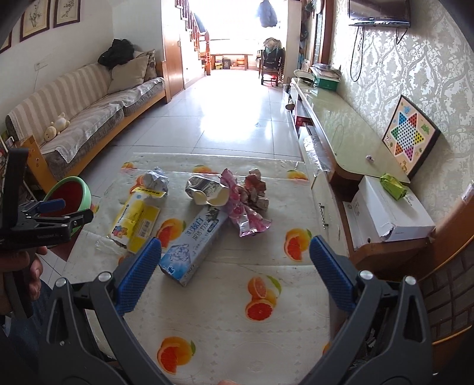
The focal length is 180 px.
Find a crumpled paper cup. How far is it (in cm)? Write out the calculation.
Pixel: (207, 189)
Edges: (186, 185), (228, 200)
Size in pixels = √((228 - 186)² + (200 - 185)²) = 45 px
Real size ≈ 9.0 cm
Distance = focal length · real size / size in pixels = 180 · 9.0 / 45 = 36.0 cm
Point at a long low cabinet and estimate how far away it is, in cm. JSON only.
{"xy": [335, 124], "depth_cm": 78.9}
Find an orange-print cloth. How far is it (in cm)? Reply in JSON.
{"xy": [237, 302], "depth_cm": 23.6}
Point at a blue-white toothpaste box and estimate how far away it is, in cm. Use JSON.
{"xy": [193, 246], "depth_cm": 26.9}
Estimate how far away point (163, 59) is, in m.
1.726
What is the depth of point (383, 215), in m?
0.382
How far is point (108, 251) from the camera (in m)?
0.280
